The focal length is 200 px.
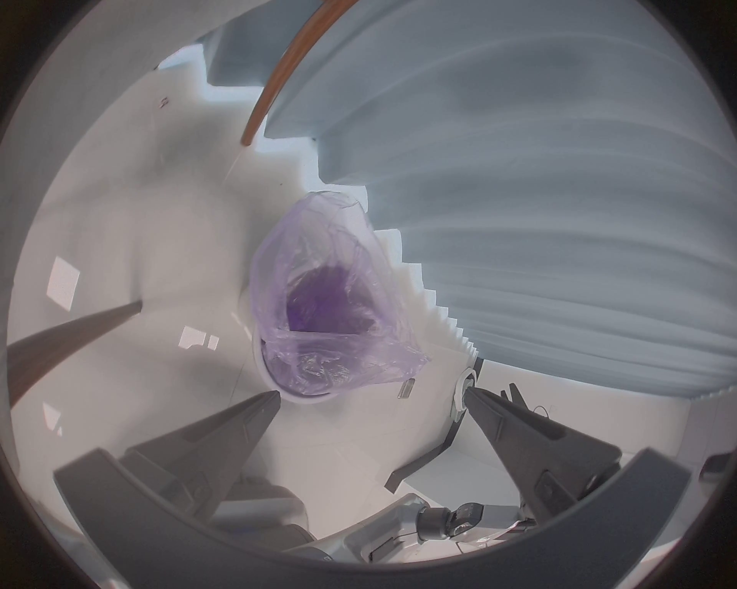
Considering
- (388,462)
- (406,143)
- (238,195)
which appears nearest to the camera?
(406,143)

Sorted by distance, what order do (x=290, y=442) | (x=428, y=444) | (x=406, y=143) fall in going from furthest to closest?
(x=428, y=444)
(x=290, y=442)
(x=406, y=143)

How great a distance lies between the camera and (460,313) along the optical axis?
0.979 metres

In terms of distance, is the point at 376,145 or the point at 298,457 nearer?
the point at 376,145

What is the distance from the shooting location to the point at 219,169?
317mm

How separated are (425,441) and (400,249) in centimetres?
158.0

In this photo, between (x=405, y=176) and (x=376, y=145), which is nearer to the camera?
(x=376, y=145)

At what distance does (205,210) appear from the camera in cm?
31.6

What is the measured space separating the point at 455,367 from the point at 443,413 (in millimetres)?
465

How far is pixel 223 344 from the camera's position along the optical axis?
36.8 cm

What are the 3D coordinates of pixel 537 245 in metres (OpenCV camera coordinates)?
(0.440, -0.127, 0.413)

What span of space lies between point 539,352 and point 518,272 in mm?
924

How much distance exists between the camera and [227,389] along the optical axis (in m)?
0.361

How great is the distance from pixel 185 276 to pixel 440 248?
0.682 metres

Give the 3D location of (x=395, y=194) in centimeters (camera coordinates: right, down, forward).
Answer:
(7.2, -26.6, 49.2)

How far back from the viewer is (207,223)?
1.060 feet

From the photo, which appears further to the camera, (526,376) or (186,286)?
(526,376)

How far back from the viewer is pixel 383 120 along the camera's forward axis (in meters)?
0.288

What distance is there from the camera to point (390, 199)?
506 mm

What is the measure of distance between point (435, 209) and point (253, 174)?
42.3cm

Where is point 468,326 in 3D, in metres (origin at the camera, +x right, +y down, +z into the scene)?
(0.619, 0.199, 1.149)

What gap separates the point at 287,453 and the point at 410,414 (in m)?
0.789

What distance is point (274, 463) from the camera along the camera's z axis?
47.9 cm
